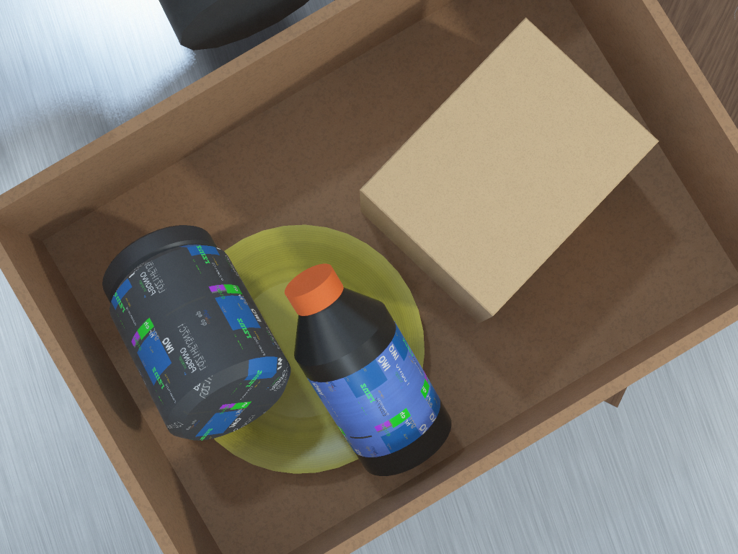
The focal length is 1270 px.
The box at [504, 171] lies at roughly 0.71 meters from the camera.
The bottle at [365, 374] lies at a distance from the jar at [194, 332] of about 0.10 meters.
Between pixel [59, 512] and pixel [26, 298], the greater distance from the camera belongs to pixel [59, 512].
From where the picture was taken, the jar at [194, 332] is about 0.69 meters away.
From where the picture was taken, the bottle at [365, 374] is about 0.69 meters away.
